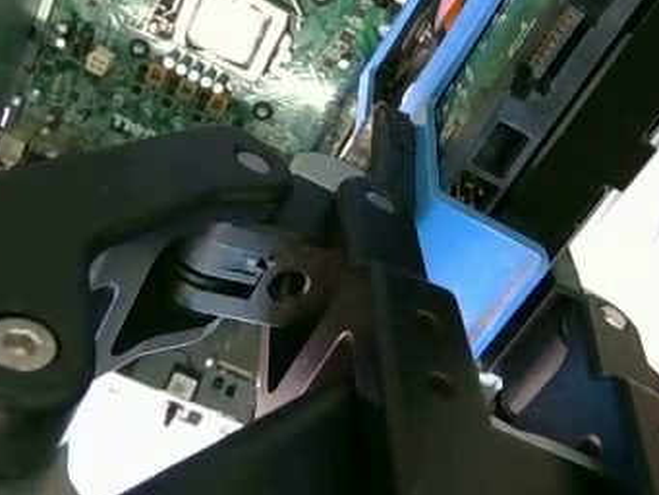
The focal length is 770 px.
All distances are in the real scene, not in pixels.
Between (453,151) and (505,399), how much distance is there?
0.152 ft

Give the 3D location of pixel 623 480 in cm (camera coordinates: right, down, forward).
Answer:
(3.4, 2.7, 8.5)

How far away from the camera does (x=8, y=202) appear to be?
0.08 m

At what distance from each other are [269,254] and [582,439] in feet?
0.16

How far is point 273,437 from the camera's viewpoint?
7.5cm

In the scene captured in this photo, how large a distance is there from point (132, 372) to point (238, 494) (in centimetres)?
29.8

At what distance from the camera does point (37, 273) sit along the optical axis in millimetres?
77

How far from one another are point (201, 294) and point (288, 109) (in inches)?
13.61

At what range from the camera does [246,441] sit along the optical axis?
0.07 metres

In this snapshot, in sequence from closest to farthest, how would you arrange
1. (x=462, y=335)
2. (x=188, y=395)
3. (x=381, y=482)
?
(x=381, y=482) → (x=462, y=335) → (x=188, y=395)

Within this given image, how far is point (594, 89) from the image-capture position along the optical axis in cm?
12.3

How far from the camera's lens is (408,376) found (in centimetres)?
7.9

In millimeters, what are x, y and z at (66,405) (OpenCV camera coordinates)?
(-22, 14, 68)

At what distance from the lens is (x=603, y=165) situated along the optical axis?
128mm

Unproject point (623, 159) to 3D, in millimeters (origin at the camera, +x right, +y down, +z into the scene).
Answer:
(50, -15, 127)

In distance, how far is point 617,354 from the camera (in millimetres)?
112

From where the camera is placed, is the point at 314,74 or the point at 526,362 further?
the point at 314,74

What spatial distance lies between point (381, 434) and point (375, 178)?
0.06m

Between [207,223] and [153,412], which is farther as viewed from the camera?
[153,412]

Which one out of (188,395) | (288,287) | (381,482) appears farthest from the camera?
(188,395)

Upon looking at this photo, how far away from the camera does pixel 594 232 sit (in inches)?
18.97

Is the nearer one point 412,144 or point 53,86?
point 412,144

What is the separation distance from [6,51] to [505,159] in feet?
1.20
